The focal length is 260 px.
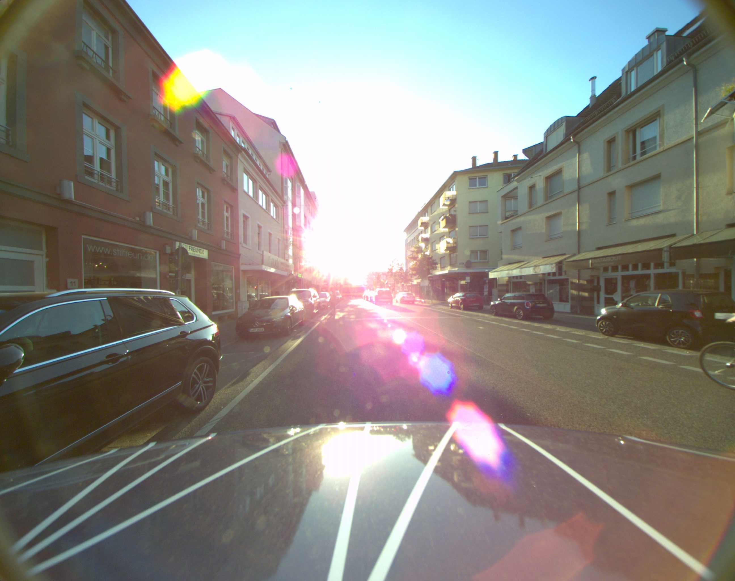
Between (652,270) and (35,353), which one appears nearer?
(35,353)

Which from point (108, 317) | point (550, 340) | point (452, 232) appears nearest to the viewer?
point (108, 317)

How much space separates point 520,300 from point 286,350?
13.8 m

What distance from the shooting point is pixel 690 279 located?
10.2m

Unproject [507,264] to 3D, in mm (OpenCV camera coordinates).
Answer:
(11976, -2460, 22318)

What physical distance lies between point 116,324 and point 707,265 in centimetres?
1683

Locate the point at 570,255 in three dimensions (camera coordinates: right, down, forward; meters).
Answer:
(12.37, -2.31, 15.83)

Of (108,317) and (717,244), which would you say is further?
(717,244)

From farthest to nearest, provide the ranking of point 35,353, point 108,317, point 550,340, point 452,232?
point 452,232 → point 550,340 → point 35,353 → point 108,317

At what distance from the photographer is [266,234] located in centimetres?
2002

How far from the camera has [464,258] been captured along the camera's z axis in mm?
32398

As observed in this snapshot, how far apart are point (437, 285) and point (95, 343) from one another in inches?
1619

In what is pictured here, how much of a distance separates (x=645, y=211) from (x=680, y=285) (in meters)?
3.68

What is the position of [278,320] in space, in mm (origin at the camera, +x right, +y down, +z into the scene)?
(-3130, 945, 8879)

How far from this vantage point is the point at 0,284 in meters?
5.17

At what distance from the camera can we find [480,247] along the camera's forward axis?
105 feet

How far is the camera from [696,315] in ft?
21.5

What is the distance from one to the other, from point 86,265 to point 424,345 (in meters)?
9.97

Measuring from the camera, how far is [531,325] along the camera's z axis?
12199 mm

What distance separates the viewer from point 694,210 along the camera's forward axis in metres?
10.0

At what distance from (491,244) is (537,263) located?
1373 cm

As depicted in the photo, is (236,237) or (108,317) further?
(236,237)

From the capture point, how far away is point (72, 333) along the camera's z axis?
7.41 ft
